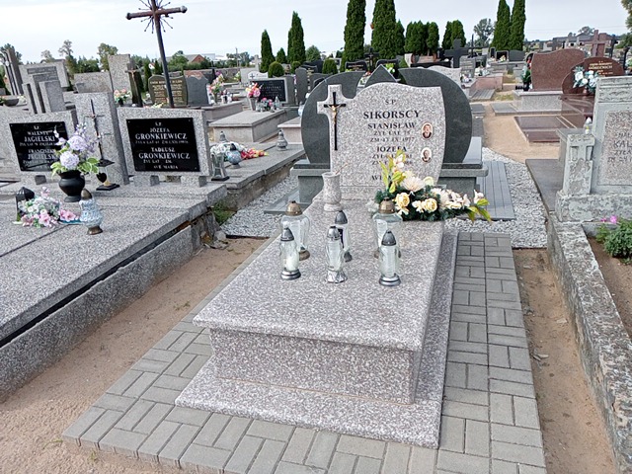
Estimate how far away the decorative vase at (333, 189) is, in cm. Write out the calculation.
Endpoints: (331, 171), (332, 212)
Real size ≈ 29.6 cm
Apparent size = sqrt((332 - 331)^2 + (212 - 171)^2) = 41 px
Focal length ≈ 510 px
Distance from the camera = focal length * real size / apparent size = 510 * 29.6 / 41 = 368.2 cm
